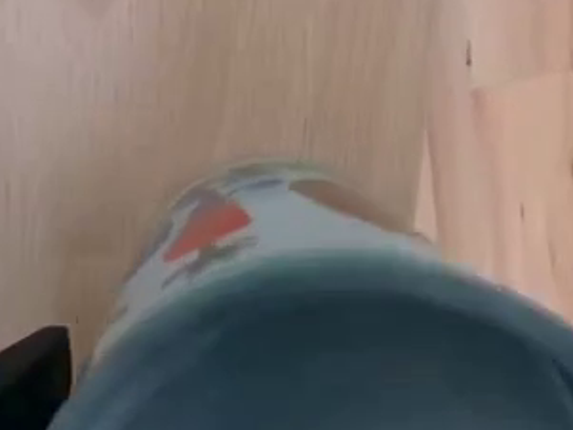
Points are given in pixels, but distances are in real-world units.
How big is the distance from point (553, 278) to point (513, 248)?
0.026m

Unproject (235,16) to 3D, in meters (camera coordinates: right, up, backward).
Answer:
(-0.011, 0.041, -0.129)

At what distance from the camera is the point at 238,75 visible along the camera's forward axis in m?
0.131

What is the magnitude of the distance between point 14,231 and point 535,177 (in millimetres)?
242

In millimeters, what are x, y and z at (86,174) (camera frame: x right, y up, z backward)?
(-44, 9, -132)

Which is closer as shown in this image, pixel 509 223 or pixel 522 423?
pixel 522 423

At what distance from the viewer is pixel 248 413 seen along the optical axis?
0.070 metres

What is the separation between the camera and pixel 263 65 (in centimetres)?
13.2

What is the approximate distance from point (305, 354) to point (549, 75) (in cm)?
25.9

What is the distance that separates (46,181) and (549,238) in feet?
0.812

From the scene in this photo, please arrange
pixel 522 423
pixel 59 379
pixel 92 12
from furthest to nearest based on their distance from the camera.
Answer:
pixel 92 12 → pixel 59 379 → pixel 522 423

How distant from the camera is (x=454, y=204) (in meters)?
0.296

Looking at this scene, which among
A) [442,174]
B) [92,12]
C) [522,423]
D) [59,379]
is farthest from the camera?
[442,174]

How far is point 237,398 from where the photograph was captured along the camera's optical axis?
70mm

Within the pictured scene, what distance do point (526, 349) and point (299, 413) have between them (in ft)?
0.090

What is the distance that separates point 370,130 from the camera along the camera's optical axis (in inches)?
5.39

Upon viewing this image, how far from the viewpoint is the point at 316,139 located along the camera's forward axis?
136 mm

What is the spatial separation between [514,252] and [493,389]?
0.799ft

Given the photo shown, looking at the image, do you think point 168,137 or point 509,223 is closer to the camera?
point 168,137

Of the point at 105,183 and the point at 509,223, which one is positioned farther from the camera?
the point at 509,223

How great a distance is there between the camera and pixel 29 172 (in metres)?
0.130

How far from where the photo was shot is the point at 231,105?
0.435ft

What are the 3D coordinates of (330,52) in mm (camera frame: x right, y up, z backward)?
(9, 34, -133)
